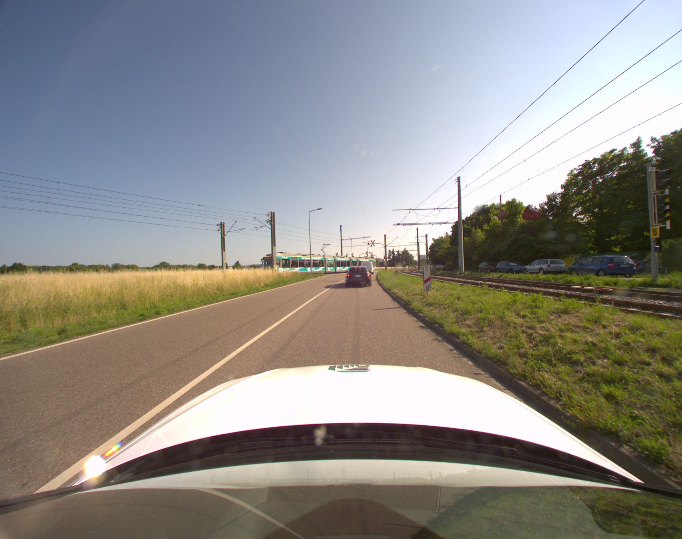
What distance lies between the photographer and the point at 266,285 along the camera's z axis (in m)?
17.9

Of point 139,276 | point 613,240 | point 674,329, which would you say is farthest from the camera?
point 613,240

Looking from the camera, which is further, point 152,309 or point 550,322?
point 152,309

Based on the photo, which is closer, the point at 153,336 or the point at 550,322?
the point at 550,322

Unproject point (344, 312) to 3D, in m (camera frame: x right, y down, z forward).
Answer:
(-0.06, 1.43, 8.30)

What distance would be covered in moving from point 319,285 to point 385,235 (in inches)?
1370

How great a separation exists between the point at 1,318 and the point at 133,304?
326 cm

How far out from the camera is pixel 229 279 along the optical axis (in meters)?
17.0

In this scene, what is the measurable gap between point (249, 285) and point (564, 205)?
3703 centimetres

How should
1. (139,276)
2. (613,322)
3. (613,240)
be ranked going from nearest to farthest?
(613,322), (139,276), (613,240)

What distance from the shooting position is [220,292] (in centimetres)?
1443

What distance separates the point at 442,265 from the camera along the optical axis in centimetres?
6397

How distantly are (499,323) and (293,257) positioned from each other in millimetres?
35025

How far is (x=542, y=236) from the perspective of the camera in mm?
29417

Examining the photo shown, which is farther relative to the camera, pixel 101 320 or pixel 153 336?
pixel 101 320

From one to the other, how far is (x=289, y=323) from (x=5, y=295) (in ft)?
33.4

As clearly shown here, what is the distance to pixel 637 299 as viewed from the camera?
685cm

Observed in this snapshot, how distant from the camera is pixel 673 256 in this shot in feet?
71.0

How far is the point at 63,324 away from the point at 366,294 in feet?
35.5

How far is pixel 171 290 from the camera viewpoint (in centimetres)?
1116

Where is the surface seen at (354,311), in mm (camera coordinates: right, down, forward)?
(273, 1412, 8342)

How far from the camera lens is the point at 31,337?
5.45 metres

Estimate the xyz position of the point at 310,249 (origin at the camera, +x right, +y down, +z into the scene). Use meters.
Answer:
(-4.49, -2.31, 32.38)
